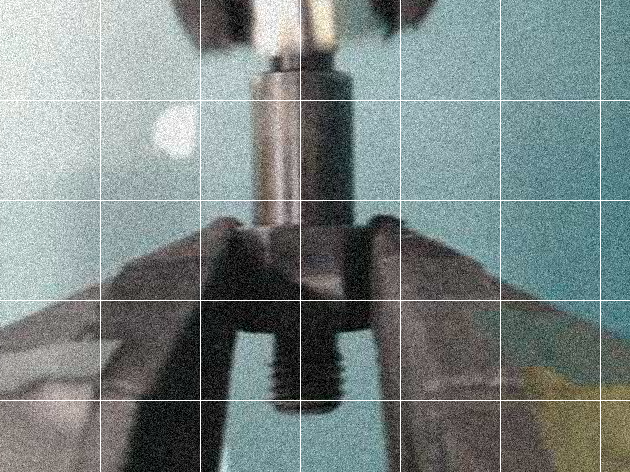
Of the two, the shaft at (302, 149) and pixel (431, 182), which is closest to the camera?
the shaft at (302, 149)
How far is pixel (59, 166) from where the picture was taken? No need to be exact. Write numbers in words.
thirty-one centimetres
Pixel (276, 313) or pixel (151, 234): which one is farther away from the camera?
pixel (151, 234)
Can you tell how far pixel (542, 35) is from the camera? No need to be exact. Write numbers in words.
thirty-three centimetres
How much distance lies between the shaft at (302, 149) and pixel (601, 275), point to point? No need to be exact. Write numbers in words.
sixteen centimetres
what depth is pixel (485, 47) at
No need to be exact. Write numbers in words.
thirty-three centimetres
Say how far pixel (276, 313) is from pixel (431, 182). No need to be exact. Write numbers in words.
sixteen centimetres
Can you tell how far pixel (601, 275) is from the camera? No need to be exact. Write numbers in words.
twenty-nine centimetres
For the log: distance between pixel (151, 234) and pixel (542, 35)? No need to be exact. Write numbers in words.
thirteen centimetres
